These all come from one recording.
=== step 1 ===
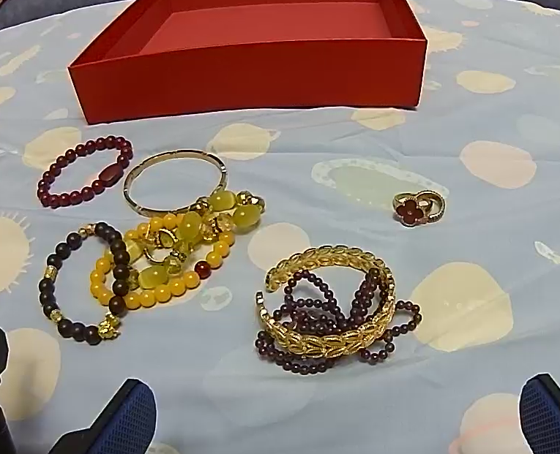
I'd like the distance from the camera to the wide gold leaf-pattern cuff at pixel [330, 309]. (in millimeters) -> Close to 178 millimetres.
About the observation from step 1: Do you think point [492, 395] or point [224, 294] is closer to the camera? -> That would be point [492, 395].
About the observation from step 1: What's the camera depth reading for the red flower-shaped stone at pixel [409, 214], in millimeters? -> I'd estimate 219 millimetres.
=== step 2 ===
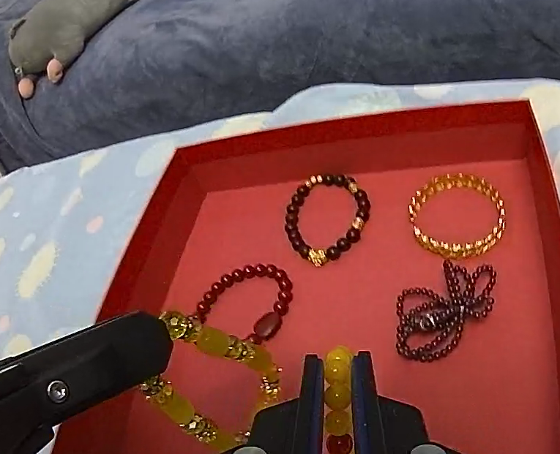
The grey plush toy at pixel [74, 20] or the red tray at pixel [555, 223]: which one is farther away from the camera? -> The grey plush toy, by depth.
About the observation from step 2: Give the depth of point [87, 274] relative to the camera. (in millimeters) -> It's about 353 millimetres away.
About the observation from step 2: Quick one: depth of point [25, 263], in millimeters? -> Depth: 412 millimetres.
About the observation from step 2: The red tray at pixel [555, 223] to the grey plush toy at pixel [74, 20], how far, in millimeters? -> roughly 1149 millimetres
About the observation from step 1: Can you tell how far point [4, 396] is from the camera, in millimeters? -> About 167 millimetres from the camera.
